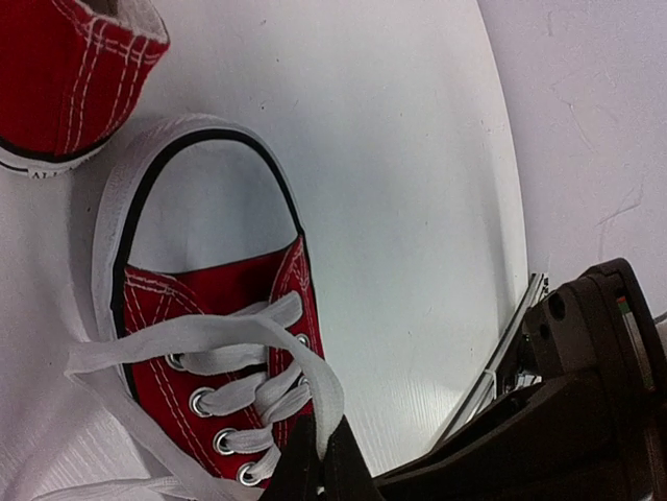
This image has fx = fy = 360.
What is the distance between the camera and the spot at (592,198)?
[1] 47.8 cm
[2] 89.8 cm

1

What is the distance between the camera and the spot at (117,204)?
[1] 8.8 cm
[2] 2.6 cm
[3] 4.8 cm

1

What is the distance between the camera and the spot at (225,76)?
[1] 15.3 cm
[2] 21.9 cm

1

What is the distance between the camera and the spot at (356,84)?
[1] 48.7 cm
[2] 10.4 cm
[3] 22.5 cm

3

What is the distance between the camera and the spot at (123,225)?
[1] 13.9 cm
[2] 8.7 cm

2

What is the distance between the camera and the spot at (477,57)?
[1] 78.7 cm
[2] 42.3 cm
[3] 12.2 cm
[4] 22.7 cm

2

